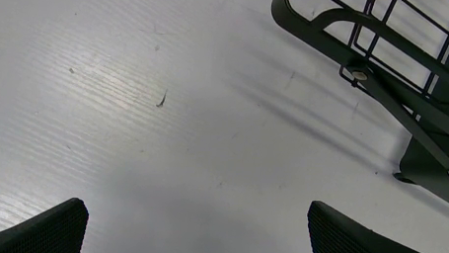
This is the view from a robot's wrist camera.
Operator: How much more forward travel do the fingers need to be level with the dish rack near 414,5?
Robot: 24.3 centimetres
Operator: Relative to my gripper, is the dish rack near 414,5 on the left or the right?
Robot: Right
